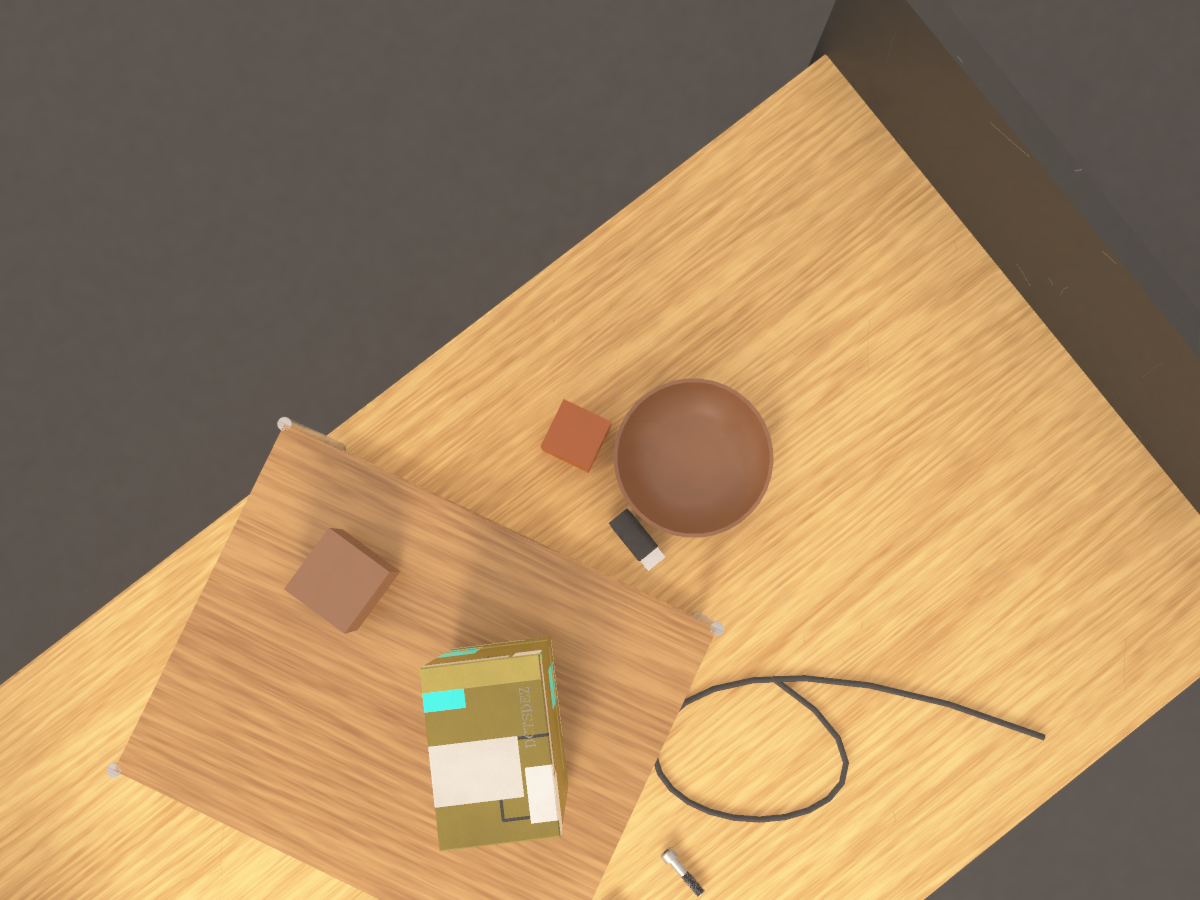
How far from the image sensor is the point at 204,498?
5.746 feet

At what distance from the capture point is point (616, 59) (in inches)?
70.71

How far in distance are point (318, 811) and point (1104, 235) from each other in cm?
63.4

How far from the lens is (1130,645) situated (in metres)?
1.083

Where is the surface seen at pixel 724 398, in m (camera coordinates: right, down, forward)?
(0.096, -0.040, 1.078)

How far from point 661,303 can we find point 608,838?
1.403ft

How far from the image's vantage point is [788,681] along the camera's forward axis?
1.077m

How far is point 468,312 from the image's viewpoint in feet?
5.807

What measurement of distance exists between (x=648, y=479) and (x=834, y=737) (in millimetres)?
245

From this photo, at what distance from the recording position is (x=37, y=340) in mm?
1768

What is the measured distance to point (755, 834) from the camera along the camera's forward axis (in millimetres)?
1071

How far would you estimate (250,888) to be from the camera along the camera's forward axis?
42.07 inches

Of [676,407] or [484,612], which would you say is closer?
[484,612]

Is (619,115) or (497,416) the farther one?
(619,115)

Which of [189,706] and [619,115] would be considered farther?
[619,115]

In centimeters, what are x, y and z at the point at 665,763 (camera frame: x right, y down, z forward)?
(5.1, 24.2, 107.6)

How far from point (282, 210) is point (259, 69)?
0.616 ft
